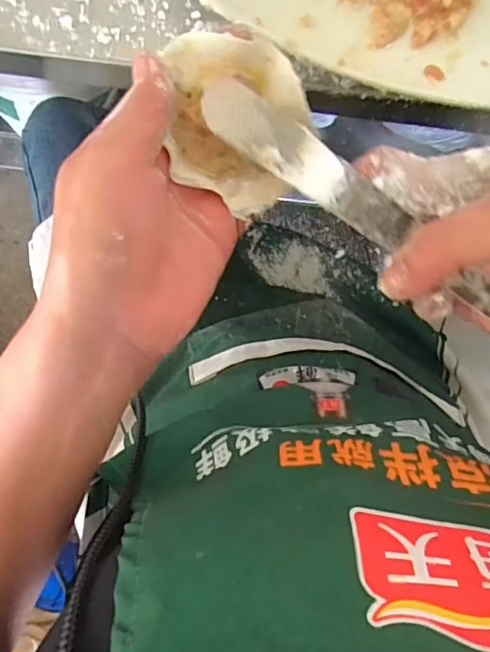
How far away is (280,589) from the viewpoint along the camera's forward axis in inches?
6.36

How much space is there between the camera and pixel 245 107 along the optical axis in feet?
0.662

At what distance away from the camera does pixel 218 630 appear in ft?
0.498

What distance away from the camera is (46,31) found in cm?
26.5

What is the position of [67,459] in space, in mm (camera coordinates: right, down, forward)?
(-76, 57, 223)

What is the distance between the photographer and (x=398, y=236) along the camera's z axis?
0.711ft

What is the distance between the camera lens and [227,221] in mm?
241

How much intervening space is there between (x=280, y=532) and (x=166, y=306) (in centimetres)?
9.5

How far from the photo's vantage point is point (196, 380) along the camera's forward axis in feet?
1.312

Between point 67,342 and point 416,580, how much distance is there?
145mm

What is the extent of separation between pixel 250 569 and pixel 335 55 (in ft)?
0.749

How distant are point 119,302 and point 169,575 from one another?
0.311ft

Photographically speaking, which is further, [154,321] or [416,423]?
[416,423]

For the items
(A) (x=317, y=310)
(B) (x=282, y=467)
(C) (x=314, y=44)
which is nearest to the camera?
(B) (x=282, y=467)

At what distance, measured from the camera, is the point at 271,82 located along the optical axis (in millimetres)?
222

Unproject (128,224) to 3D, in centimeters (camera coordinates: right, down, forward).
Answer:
(-4.2, -3.6, 18.6)

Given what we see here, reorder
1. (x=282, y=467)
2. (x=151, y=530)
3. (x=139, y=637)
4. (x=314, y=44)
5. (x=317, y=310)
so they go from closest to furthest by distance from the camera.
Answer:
(x=139, y=637)
(x=151, y=530)
(x=282, y=467)
(x=314, y=44)
(x=317, y=310)

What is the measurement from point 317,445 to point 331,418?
0.062 meters

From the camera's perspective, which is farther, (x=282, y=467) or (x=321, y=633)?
(x=282, y=467)

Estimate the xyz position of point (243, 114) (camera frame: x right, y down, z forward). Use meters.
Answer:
(-0.001, -0.083, 0.204)

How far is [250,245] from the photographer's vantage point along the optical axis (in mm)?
589

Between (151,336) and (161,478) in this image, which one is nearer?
(151,336)

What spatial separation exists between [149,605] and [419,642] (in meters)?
0.081
